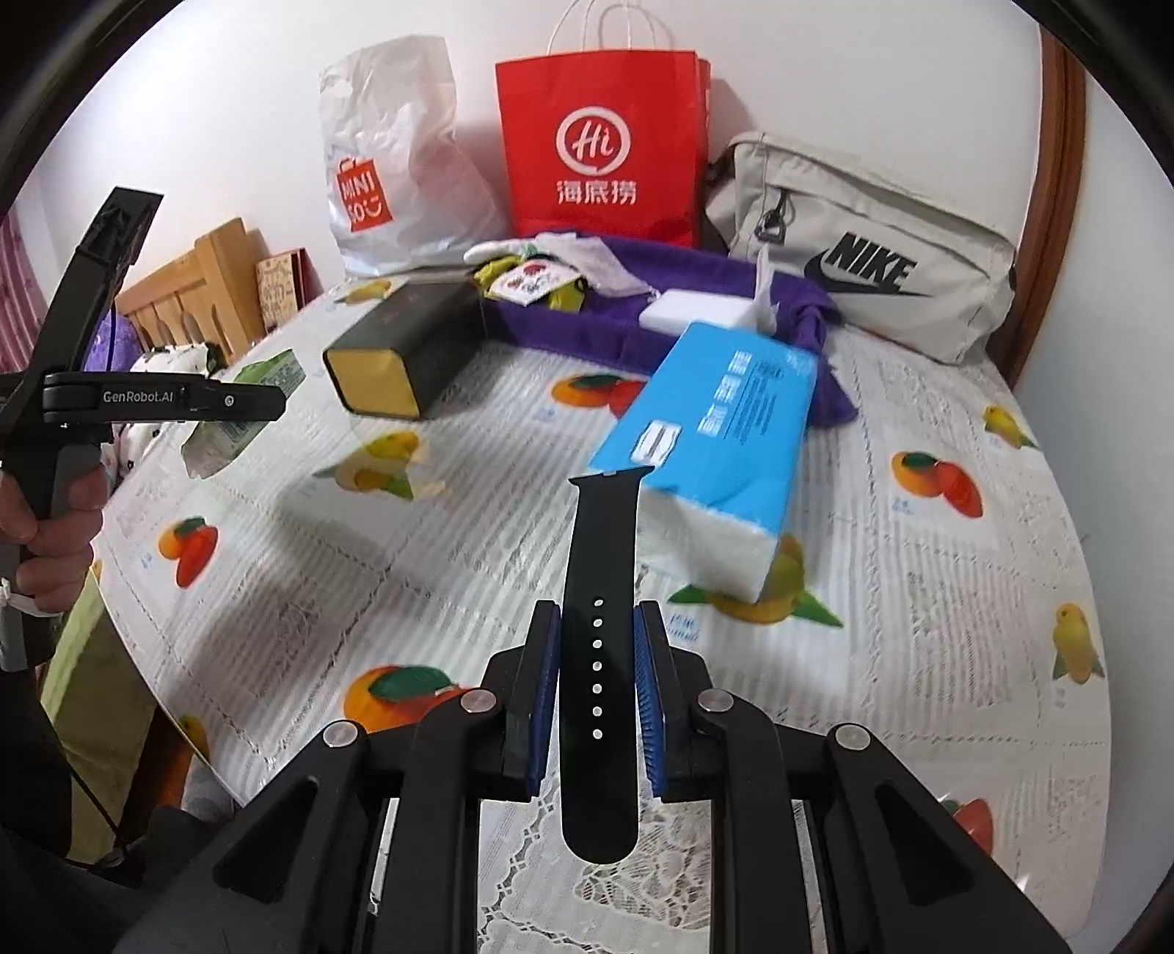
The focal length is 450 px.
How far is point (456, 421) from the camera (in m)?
0.304
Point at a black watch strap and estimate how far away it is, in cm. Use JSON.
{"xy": [596, 693], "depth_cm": 10.9}
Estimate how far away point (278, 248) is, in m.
0.698
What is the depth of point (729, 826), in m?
0.049
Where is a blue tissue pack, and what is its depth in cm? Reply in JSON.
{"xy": [719, 419], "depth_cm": 20.4}
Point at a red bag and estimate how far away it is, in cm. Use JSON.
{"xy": [605, 133], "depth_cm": 37.7}
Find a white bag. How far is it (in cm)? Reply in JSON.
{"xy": [907, 269], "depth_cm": 33.0}
